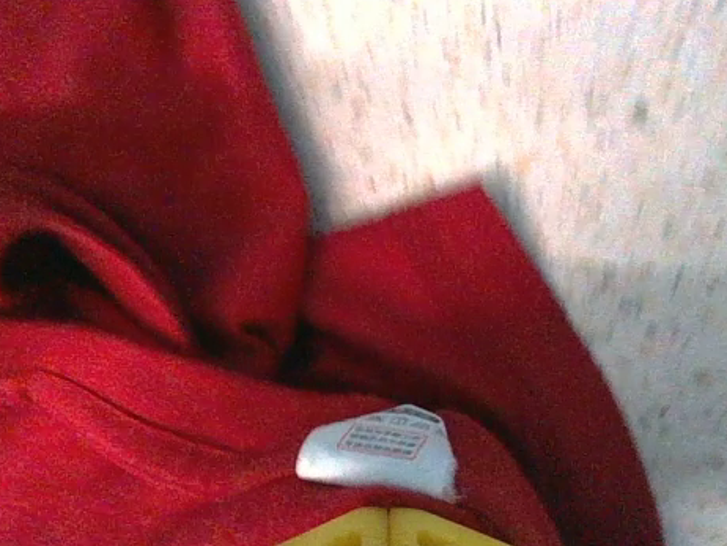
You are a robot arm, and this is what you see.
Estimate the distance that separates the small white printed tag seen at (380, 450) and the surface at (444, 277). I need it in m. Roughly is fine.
Approx. 0.05 m
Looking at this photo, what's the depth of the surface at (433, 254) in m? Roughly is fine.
Approx. 0.15 m
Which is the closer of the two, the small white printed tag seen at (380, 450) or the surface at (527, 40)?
The small white printed tag seen at (380, 450)
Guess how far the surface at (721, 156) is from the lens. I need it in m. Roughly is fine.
Approx. 0.13 m
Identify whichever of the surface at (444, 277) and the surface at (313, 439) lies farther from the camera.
The surface at (444, 277)
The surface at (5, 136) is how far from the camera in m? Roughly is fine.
Approx. 0.17 m
